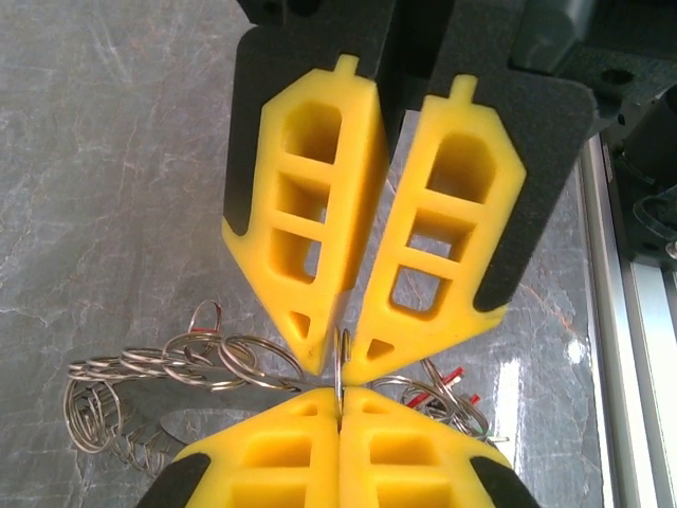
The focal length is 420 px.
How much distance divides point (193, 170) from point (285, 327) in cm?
28.0

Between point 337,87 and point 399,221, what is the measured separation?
26 millimetres

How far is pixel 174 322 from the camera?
10.39 inches

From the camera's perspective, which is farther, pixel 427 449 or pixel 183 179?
pixel 183 179

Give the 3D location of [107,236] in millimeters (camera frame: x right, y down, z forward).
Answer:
(-162, -13, 297)

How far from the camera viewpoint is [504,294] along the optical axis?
73 millimetres

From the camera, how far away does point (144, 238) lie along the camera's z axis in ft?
0.975

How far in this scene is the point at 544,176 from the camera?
6.6 centimetres

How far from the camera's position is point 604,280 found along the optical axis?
29.5 cm

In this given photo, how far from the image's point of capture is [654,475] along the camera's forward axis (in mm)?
229

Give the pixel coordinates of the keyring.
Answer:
(336, 355)

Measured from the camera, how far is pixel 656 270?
303mm

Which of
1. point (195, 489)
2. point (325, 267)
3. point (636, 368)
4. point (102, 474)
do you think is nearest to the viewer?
point (195, 489)

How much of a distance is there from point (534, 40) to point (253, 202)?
54 millimetres

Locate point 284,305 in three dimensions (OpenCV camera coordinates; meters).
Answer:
(-0.010, 0.010, 0.086)

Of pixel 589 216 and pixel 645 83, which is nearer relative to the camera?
pixel 645 83

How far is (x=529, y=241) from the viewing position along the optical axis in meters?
0.069

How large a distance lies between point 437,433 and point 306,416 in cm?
2.4
